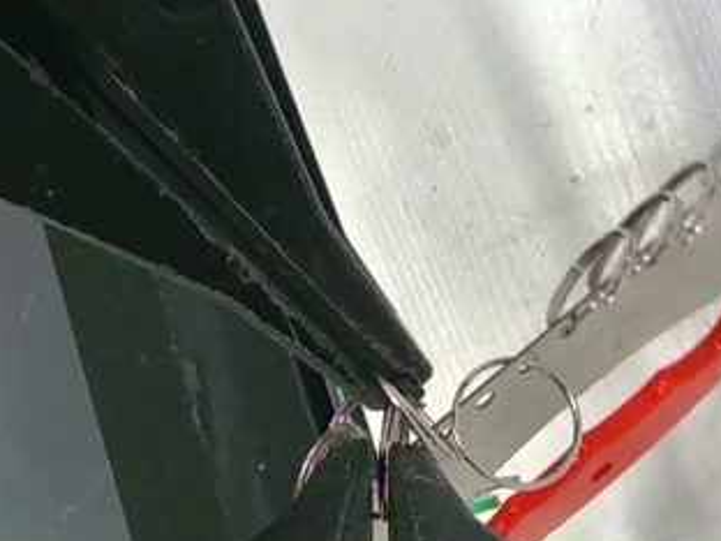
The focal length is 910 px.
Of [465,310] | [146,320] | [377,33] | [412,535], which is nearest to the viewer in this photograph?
[412,535]

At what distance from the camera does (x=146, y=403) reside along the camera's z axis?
0.408 m

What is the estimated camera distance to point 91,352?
434 millimetres

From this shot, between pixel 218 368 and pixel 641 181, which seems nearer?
pixel 641 181

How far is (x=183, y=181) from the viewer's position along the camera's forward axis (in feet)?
0.384

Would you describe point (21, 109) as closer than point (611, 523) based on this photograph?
Yes

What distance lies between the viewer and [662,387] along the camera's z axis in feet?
0.697

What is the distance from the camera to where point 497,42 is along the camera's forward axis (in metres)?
0.290

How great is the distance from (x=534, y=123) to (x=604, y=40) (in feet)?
0.103

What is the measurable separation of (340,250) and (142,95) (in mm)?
36

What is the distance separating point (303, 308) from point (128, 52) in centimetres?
4.5

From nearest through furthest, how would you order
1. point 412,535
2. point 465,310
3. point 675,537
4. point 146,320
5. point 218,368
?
point 412,535 < point 675,537 < point 465,310 < point 218,368 < point 146,320

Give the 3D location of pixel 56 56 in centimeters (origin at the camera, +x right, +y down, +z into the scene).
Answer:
(-3.3, -2.3, 10.3)

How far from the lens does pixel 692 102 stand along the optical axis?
9.85 inches

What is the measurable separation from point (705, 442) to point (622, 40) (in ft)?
0.382

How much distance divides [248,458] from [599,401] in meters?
0.159

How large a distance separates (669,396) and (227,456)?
213 millimetres

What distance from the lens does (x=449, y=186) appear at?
0.992 feet

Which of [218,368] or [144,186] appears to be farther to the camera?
[218,368]

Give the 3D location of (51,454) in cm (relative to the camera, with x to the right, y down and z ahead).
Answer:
(-15.6, 9.3, 46.0)

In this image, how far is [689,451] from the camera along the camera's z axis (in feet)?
0.823

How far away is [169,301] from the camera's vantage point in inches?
15.53

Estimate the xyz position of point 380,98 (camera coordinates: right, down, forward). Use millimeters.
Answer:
(7, -59, 321)
